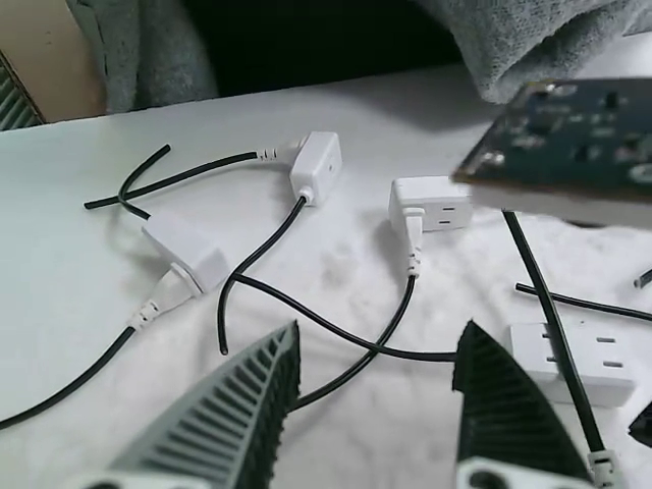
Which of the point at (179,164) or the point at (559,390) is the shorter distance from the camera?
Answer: The point at (559,390)
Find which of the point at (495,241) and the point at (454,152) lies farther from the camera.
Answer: The point at (454,152)
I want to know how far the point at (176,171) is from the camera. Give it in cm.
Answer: 32.7 centimetres
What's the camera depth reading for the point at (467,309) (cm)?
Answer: 21.4 centimetres
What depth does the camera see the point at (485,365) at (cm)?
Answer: 12.3 centimetres
